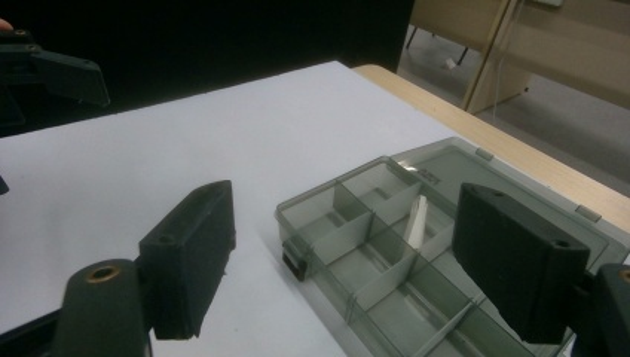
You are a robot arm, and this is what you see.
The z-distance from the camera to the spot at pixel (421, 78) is 7.1 ft.
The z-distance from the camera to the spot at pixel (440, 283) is 0.7 ft.
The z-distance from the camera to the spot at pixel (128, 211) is 1.0 ft.
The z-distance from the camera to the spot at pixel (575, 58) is 4.2 ft.
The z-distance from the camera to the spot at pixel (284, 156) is 1.3 ft.
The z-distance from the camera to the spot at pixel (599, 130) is 5.6 ft.
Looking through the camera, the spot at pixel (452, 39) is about 5.7 ft away.
